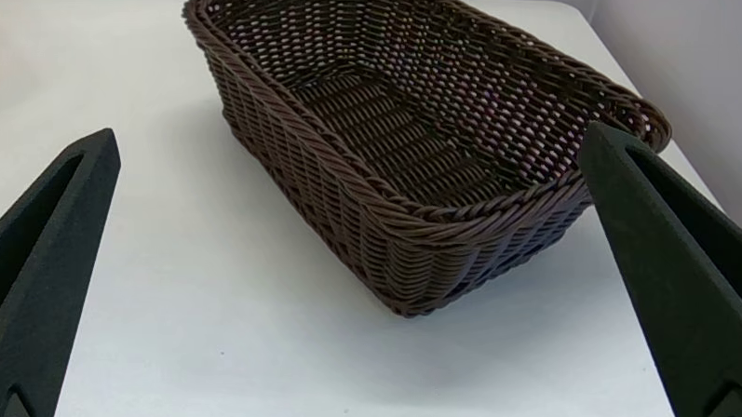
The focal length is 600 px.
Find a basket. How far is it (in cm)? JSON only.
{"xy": [409, 112], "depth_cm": 46.9}
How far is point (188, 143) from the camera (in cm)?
45.2
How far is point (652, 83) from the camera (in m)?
0.535
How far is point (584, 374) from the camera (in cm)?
29.9
